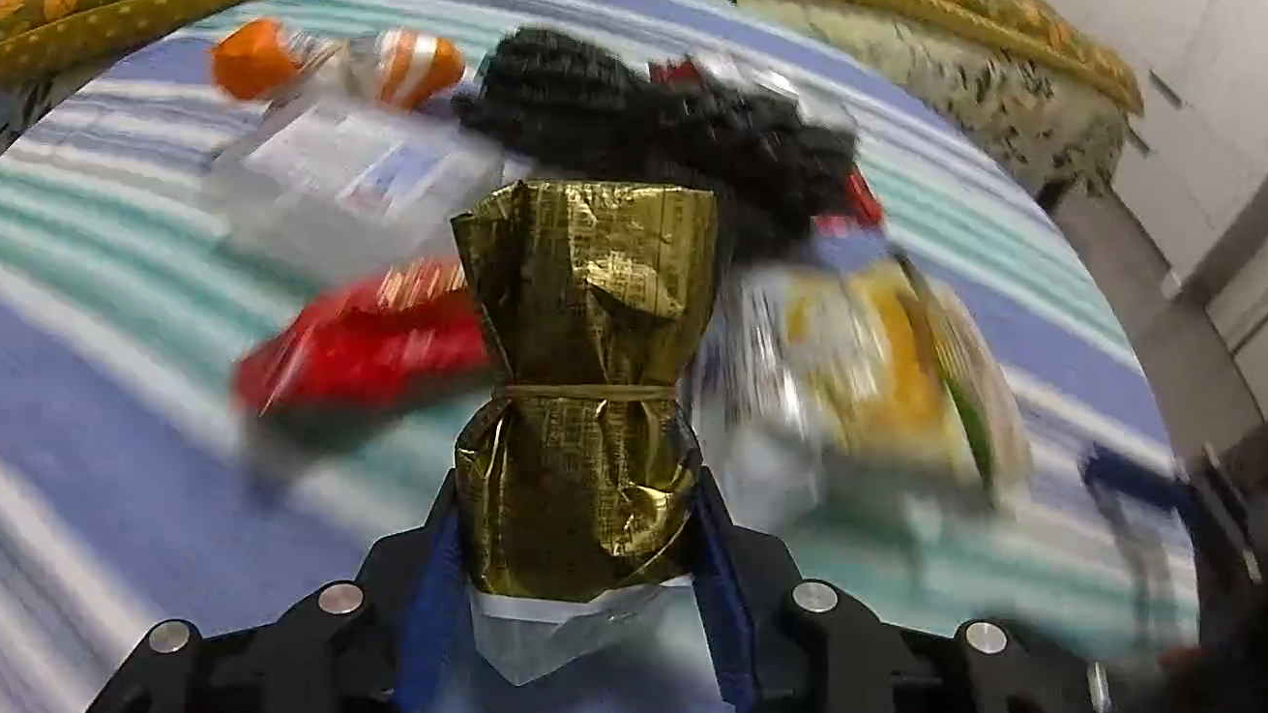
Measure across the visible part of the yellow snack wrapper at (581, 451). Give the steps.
Real span ≈ 7.6 cm
Opposite edges: (579, 602), (585, 182)
Span in pixels = sqrt((585 - 579)^2 + (602 - 182)^2) = 420 px
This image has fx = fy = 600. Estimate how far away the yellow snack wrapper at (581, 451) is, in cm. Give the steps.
Distance = focal length * real span / span in pixels = 600 * 7.6 / 420 = 10.9 cm
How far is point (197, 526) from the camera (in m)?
0.129
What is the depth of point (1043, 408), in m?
0.199
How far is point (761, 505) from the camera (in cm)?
13.7
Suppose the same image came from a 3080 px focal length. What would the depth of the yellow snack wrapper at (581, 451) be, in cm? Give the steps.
Distance = focal length * real span / span in pixels = 3080 * 7.6 / 420 = 55.7 cm
